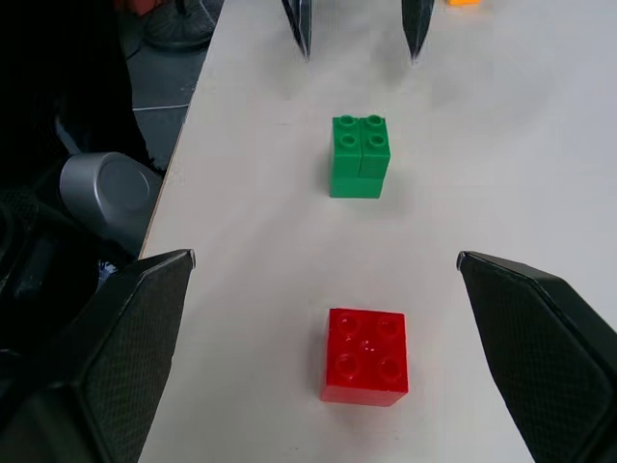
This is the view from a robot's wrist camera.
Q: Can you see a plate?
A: no
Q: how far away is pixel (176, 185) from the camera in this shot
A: Depth: 24.0 centimetres.
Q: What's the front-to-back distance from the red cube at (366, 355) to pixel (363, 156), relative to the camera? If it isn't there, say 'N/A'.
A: Depth difference is 5.4 centimetres.
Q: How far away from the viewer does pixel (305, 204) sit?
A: 23.5 centimetres.
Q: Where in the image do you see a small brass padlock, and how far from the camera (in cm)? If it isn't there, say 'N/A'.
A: N/A
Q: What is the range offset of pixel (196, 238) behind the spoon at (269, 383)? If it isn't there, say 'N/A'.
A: N/A
